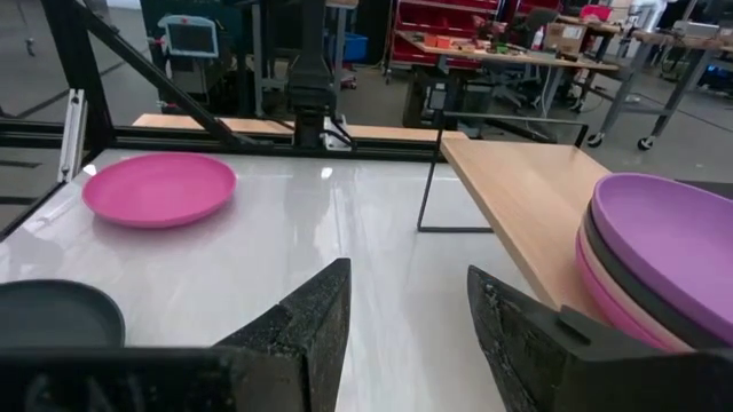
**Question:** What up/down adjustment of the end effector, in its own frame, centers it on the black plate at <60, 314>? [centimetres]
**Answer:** Go 16.3 cm down.

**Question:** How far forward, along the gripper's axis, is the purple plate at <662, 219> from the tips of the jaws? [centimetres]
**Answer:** The purple plate at <662, 219>: 18.2 cm.

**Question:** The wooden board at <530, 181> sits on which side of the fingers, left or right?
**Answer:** Right, no doubt.

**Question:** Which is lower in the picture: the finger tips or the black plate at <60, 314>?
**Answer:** In the picture, the black plate at <60, 314> appears lower than the finger tips.

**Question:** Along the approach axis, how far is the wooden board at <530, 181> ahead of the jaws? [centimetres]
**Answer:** About 28.2 cm along the axis.

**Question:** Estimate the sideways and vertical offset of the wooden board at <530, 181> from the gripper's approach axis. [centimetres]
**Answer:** Shift 16.2 cm right and 5.6 cm down.

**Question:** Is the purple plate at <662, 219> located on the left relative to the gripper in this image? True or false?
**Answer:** false

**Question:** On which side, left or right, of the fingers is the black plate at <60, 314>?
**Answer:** From what I can see, left.

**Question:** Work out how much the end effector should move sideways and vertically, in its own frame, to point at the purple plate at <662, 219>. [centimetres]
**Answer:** You'd move 23.0 cm right and 5.8 cm down.

